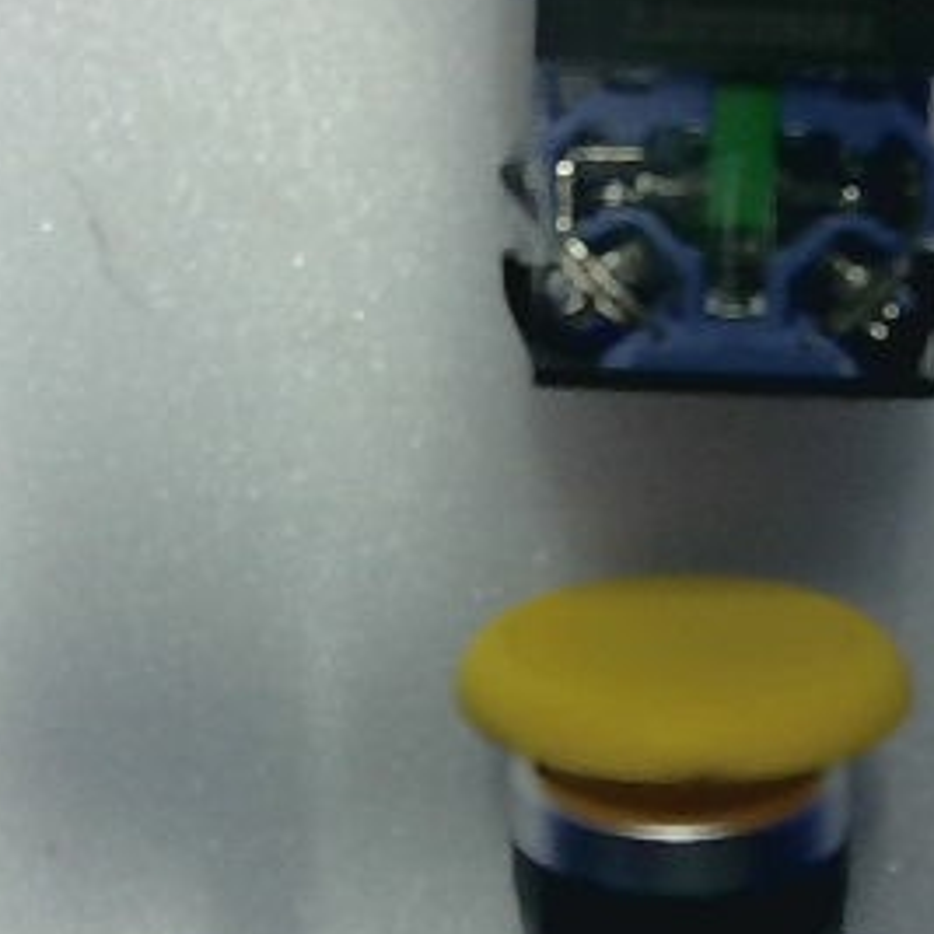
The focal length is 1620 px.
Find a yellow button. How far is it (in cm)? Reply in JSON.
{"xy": [634, 680], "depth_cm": 13.7}
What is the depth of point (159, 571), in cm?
15.8
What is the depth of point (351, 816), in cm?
16.2
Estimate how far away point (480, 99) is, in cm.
15.2
